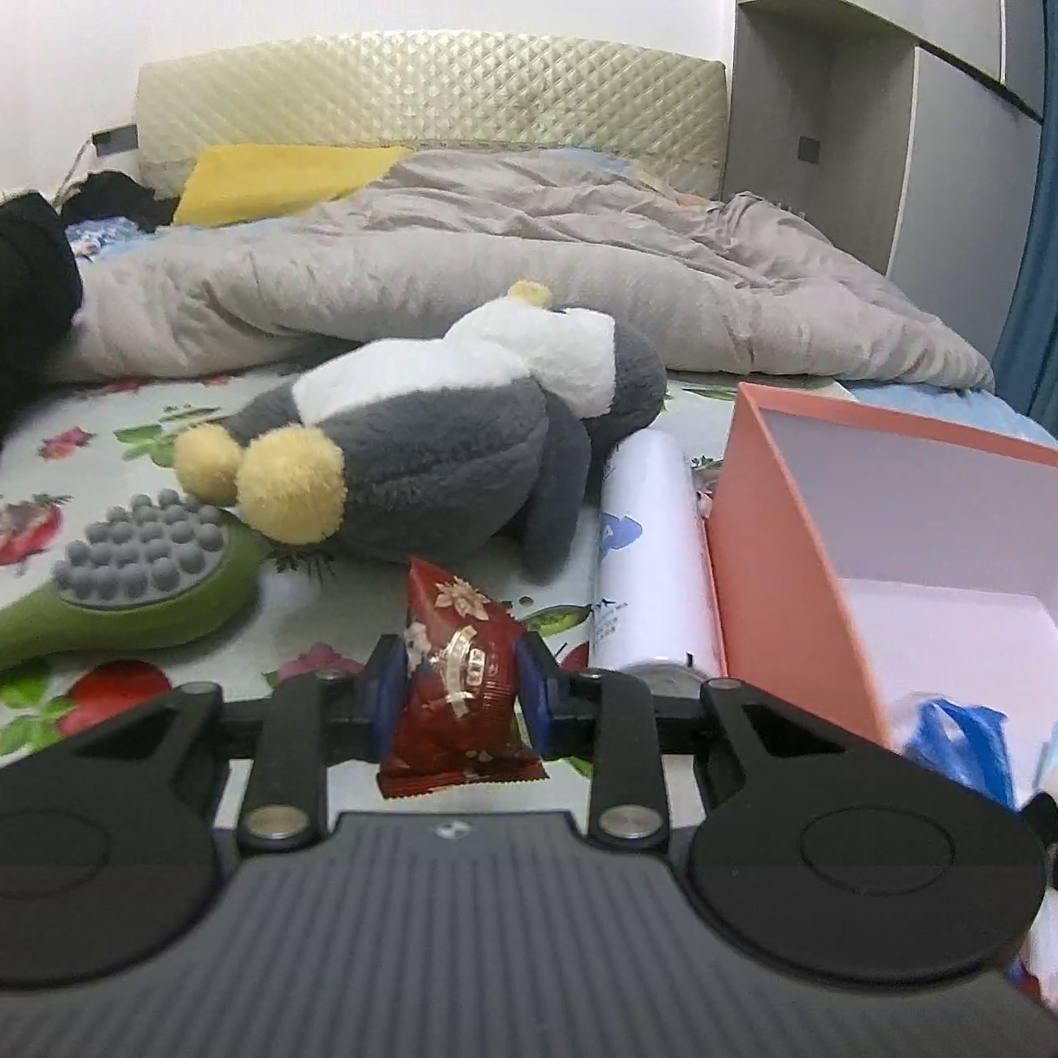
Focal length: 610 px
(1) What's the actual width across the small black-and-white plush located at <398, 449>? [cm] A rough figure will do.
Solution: Approx. 12 centimetres.
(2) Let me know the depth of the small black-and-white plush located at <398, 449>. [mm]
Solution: Approx. 249 millimetres.
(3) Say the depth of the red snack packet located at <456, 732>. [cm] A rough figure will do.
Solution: Approx. 12 centimetres.
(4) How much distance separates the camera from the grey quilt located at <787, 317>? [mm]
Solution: Approx. 553 millimetres.
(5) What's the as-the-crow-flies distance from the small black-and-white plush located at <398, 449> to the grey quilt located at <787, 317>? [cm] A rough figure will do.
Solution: Approx. 51 centimetres.
